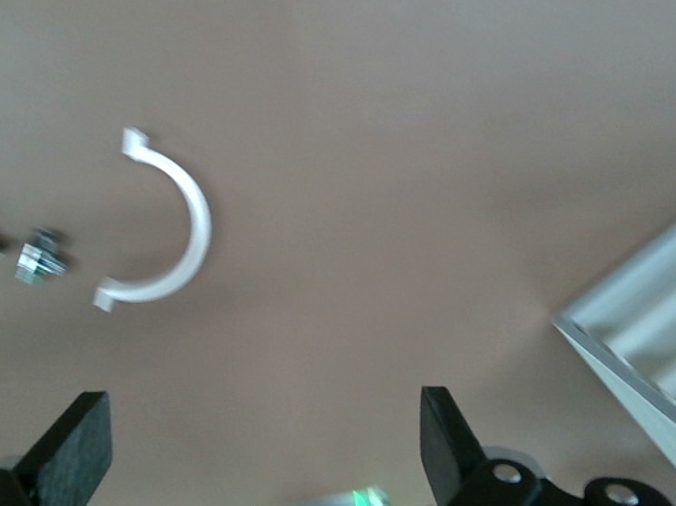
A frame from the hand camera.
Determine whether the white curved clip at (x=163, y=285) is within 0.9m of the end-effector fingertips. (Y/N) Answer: Y
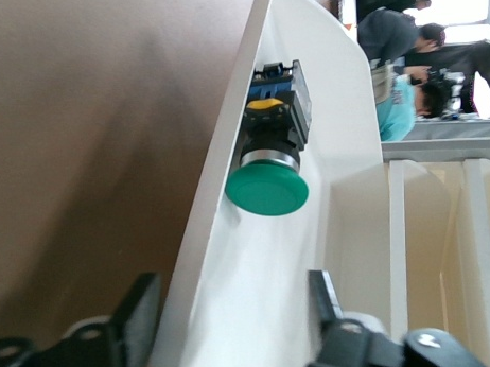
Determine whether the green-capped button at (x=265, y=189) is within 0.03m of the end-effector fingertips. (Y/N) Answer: N
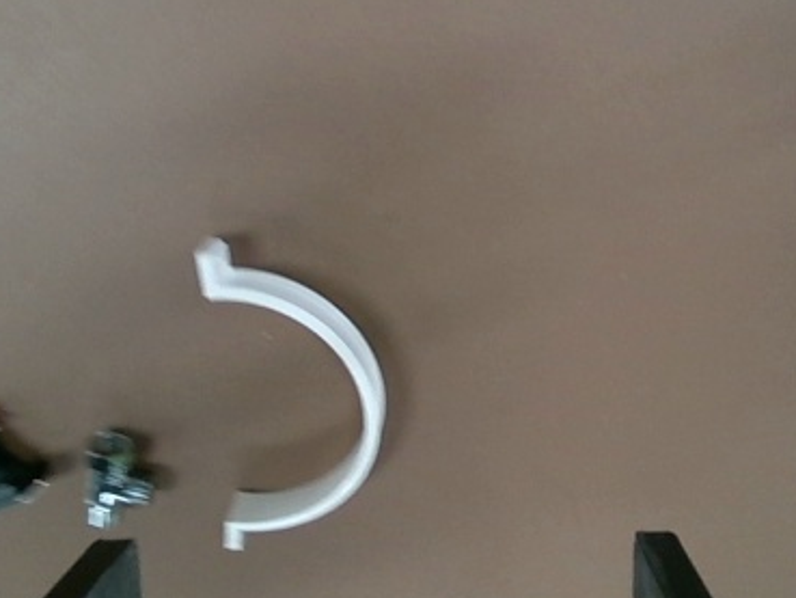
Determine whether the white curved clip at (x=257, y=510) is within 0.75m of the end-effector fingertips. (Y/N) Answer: Y
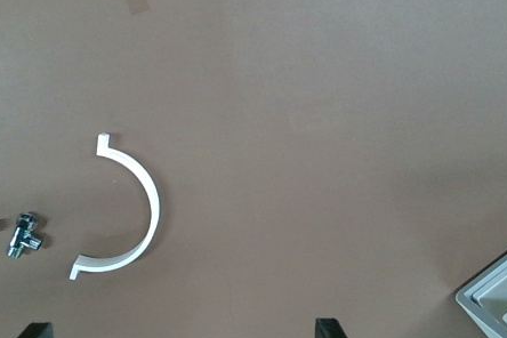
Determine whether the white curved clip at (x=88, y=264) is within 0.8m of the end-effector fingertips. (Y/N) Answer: Y
